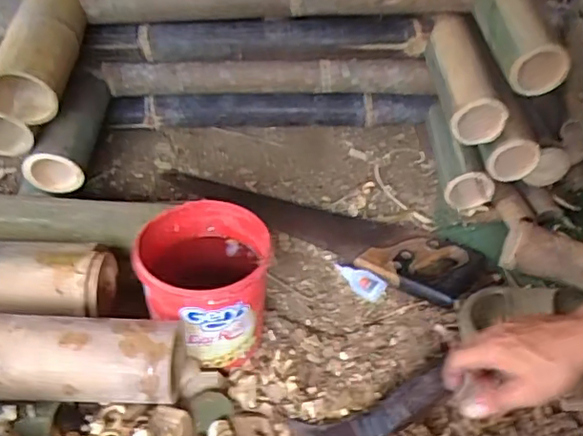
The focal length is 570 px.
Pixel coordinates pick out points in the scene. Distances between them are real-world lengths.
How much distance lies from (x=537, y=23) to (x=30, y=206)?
68.9 centimetres

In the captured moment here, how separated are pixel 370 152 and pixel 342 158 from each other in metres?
0.055

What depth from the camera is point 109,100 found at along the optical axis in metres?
0.885

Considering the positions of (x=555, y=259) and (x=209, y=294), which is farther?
(x=555, y=259)

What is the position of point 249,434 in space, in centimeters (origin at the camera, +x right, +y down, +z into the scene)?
(-4.5, 23.2, 60.8)

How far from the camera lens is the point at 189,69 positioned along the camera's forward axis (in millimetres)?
875

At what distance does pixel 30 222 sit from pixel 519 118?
67.2 cm

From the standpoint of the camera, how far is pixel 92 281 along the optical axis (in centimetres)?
62.0

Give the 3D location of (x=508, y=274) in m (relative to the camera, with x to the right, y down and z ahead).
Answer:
(0.302, 0.078, 0.775)

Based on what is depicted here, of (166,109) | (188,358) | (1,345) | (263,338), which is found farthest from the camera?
(166,109)

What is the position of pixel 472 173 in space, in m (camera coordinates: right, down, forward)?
(0.266, -0.066, 0.824)

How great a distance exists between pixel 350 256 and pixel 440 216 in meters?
0.187

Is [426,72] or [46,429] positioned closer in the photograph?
[46,429]

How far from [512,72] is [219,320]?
47.5 centimetres

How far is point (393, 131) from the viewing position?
3.301 feet

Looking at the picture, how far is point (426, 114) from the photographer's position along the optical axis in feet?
3.176

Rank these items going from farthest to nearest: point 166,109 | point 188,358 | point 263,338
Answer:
point 166,109 → point 263,338 → point 188,358

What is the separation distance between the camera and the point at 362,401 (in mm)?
649

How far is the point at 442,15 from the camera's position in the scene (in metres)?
0.856

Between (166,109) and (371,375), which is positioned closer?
(371,375)

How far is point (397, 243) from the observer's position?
0.807m

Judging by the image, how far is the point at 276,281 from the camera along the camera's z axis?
77.4 centimetres

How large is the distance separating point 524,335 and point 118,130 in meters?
0.711
